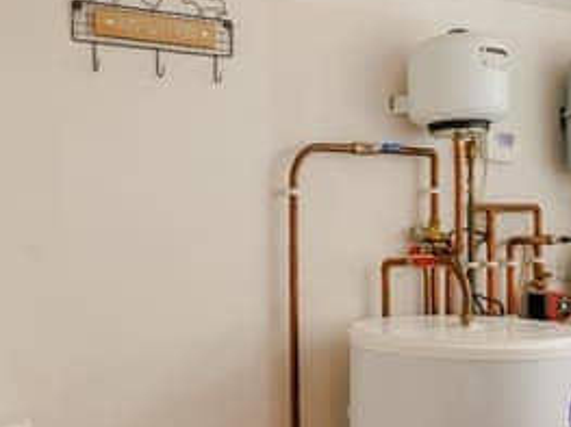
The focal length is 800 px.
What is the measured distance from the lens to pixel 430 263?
233 centimetres

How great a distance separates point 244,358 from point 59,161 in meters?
0.69

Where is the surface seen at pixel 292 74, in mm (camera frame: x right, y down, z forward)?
(29, -383, 2364)

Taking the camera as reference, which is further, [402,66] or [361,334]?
[402,66]

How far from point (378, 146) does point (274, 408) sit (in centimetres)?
82

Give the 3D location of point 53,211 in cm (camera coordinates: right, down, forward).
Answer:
(-56, 1, 209)

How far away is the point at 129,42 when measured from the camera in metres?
2.18

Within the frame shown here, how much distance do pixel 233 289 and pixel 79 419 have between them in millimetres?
522

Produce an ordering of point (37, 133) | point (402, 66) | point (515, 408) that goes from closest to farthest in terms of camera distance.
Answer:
point (515, 408) → point (37, 133) → point (402, 66)

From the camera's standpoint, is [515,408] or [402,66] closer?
[515,408]

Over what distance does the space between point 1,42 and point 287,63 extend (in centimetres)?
73

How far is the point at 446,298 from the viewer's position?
97.9 inches

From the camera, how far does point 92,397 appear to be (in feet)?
6.82

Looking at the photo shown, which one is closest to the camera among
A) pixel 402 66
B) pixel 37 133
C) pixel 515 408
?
pixel 515 408

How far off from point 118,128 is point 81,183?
168mm

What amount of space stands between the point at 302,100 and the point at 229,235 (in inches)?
17.6

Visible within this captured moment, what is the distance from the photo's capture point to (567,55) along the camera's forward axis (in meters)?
2.80

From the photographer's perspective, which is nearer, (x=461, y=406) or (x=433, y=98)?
(x=461, y=406)

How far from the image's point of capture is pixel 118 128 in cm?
216

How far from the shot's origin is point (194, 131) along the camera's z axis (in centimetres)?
224

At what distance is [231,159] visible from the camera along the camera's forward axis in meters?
2.27

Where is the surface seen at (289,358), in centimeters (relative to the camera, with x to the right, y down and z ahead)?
(1, 42, 228)

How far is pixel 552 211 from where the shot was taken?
2733mm
